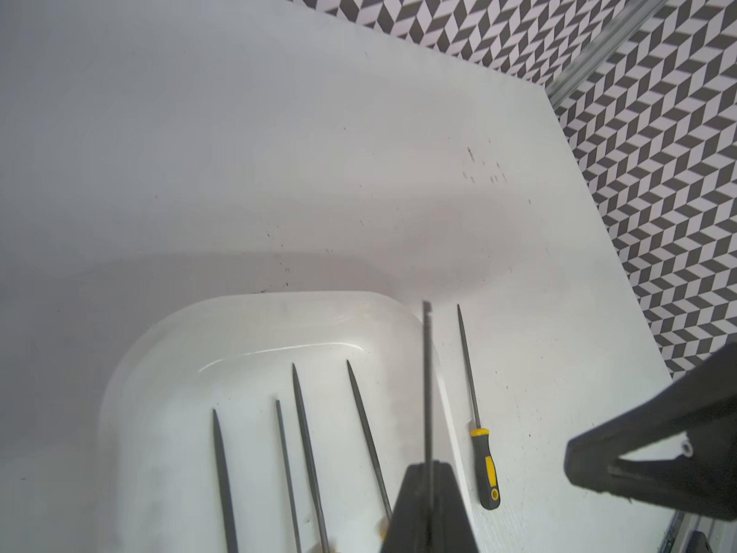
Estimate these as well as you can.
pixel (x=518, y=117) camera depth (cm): 55.7
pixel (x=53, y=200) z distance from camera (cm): 22.0
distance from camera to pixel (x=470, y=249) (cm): 37.4
